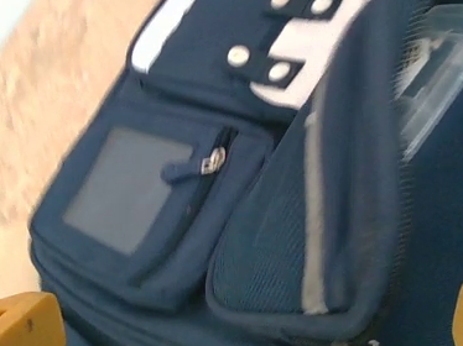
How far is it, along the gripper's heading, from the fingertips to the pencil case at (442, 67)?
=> 6.3 in.
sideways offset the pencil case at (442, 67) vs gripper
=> 3.6 in to the right.
